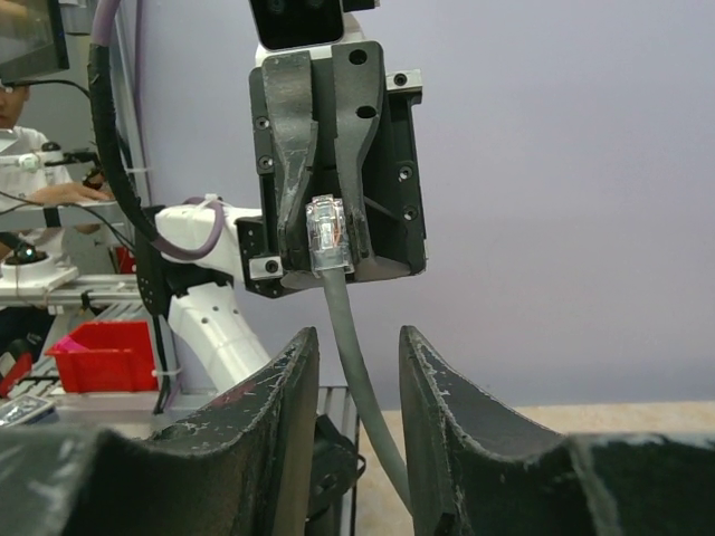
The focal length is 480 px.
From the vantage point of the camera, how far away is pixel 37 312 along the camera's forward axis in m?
1.243

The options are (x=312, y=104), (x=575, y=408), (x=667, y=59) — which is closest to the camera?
(x=312, y=104)

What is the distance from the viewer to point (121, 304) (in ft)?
3.819

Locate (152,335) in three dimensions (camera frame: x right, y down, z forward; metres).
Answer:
(-0.313, 0.103, 0.746)

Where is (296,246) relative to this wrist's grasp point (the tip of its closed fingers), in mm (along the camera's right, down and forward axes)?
(-22, -29, 18)

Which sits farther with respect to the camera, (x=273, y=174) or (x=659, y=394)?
(x=659, y=394)

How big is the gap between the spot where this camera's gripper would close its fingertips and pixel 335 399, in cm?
63.4

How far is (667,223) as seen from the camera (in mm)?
682

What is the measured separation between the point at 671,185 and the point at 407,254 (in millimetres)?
639

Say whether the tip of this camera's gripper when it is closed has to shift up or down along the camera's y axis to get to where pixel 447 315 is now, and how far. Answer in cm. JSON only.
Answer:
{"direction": "down", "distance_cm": 5.2}

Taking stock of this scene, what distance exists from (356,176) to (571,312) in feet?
2.196

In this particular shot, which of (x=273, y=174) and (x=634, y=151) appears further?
(x=634, y=151)

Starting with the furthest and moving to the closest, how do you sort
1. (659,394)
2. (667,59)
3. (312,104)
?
(659,394), (667,59), (312,104)

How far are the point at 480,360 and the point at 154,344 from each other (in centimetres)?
50.9

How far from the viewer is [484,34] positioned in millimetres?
618

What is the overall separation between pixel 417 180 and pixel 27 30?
54.9cm

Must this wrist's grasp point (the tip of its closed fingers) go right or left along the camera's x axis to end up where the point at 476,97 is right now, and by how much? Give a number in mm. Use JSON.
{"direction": "right", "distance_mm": 159}

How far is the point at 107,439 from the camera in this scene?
0.111ft

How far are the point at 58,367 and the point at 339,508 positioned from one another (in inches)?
21.34

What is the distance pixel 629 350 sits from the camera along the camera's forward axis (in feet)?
2.445

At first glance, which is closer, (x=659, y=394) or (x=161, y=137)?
(x=161, y=137)

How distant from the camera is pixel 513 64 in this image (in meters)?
0.627

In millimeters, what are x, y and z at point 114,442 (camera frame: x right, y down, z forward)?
(-17, 12, 34)

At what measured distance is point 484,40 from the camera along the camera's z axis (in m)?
0.620

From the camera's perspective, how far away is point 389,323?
29.54 inches

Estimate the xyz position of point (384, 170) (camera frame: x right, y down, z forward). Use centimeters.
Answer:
(1.2, -4.2, 20.6)

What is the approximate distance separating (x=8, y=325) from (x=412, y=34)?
1.230m
